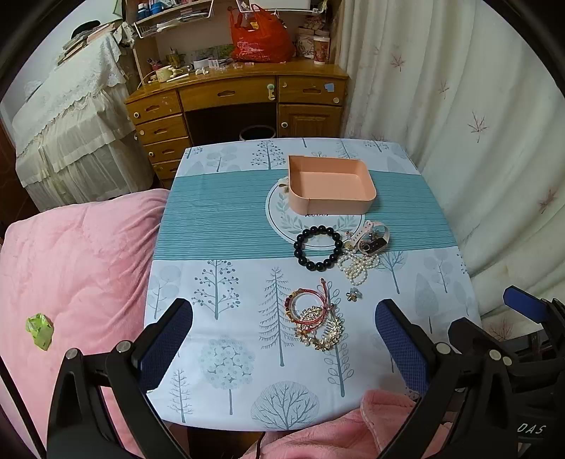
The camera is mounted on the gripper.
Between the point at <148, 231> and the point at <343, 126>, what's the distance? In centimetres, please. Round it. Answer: Close to 104 centimetres.
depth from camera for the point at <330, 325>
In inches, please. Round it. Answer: The depth is 12 inches.
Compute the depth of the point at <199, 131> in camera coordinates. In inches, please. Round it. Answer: 45 inches or so.
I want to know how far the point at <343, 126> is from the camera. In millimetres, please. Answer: Its depth is about 1020 millimetres.
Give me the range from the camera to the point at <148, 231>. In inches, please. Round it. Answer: The point at <148, 231> sits about 23 inches away.
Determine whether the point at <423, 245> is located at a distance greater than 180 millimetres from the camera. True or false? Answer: True.
